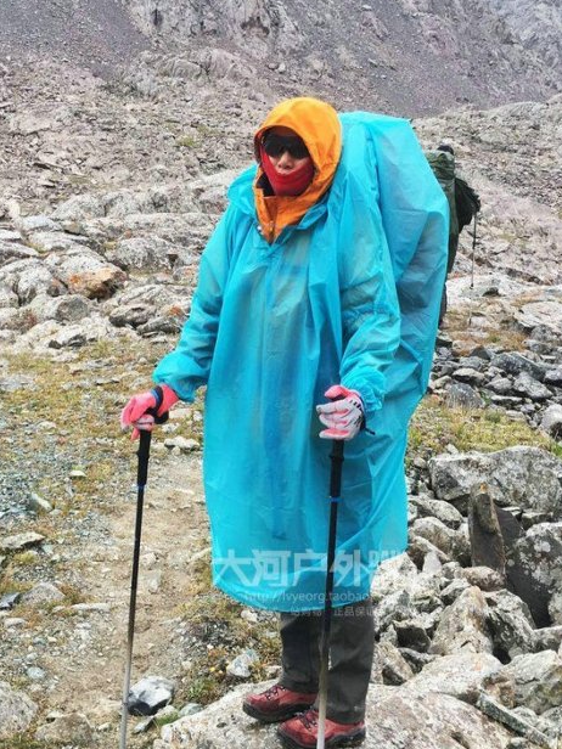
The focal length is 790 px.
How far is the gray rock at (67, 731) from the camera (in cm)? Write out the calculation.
Edges: (35, 732), (93, 732)
Physical span: about 29.4 cm
Span in pixels = 93 - 35 = 58 px
Depth = focal length * physical span / span in pixels = 790 * 29.4 / 58 = 400.4 cm
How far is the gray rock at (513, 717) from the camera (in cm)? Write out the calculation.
Edges: (477, 698), (551, 747)
Physical span: about 42.4 cm
Span in pixels = sqrt((551 - 477)^2 + (747 - 698)^2) = 89 px
Depth = focal length * physical span / span in pixels = 790 * 42.4 / 89 = 376.4 cm
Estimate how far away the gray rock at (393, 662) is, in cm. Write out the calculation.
Edges: (388, 641), (388, 685)
Physical span: about 25.2 cm
Span in pixels = 685 - 641 = 44 px
Depth = focal length * physical span / span in pixels = 790 * 25.2 / 44 = 452.5 cm
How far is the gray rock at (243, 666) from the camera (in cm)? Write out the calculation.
Edges: (227, 665), (254, 665)
Physical span: about 16.0 cm
Span in pixels = 254 - 227 = 27 px
Depth = focal length * physical span / span in pixels = 790 * 16.0 / 27 = 468.1 cm
